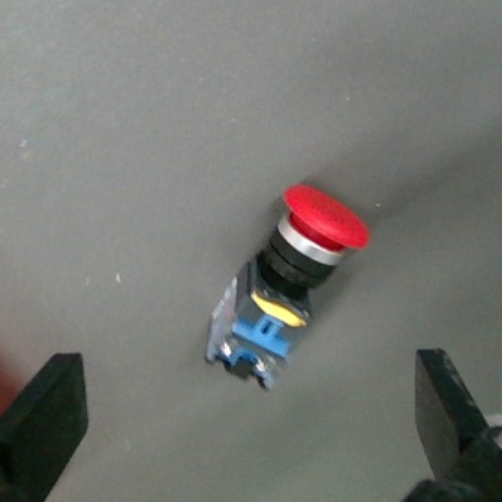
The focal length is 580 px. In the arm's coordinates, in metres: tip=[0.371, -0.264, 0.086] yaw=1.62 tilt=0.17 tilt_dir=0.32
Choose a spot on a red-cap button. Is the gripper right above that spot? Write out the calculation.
Red-cap button: at (285, 292)
Spot straight below the gripper: (255, 282)
Offset right in the image ≈ 0.012 m
Offset up in the image ≈ -0.006 m
Image right, in the arm's axes = (cos(yaw), sin(yaw)) = (cos(1.62), sin(1.62)) = (-0.049, 0.999)
Image up, in the arm's axes = (-sin(yaw), cos(yaw)) = (-0.999, -0.049)
Move = offset right × image right + offset up × image up = 0.012 × (-0.049, 0.999) + (-0.006) × (-0.999, -0.049) = (0.005, 0.012) m
Goal = tip + move = (0.371, -0.264) + (0.005, 0.012) = (0.376, -0.252) m
Length of the move = √(0.005² + 0.012²) = 0.013 m
Lined up (within 0.02 m)? 0.013 < 0.02, so yes
